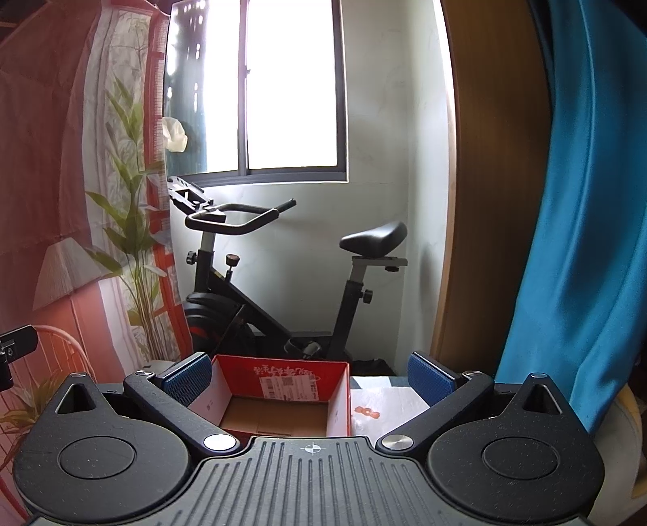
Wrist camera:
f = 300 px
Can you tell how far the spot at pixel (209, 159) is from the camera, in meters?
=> 1.40 m
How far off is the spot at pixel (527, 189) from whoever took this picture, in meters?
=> 0.60 m
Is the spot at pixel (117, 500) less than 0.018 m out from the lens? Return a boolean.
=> false
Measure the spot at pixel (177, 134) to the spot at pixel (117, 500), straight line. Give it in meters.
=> 1.54 m
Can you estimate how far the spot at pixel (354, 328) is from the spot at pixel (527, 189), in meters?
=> 1.02 m
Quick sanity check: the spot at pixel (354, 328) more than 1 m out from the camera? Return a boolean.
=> true
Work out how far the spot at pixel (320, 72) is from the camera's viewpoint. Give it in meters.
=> 1.19 m
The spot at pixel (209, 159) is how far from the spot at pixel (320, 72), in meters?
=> 0.71 m
